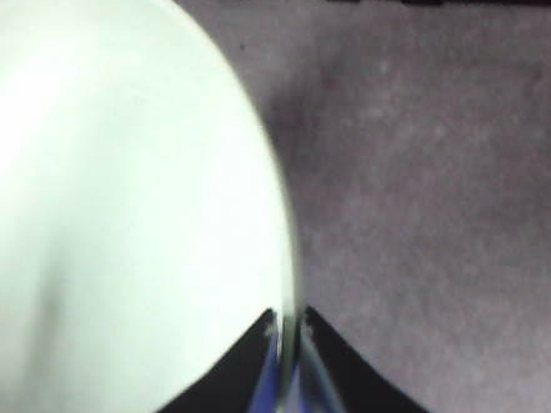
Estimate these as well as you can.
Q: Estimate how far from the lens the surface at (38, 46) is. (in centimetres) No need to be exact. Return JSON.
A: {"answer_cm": 18}
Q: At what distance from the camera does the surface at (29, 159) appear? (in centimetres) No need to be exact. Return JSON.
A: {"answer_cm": 20}
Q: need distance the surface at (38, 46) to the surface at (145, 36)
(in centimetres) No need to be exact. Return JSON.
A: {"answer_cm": 4}
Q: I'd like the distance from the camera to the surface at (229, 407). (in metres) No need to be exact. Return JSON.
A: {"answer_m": 0.09}
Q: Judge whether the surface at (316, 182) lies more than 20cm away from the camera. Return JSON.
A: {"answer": true}
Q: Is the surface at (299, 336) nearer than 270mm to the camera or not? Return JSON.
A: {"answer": true}
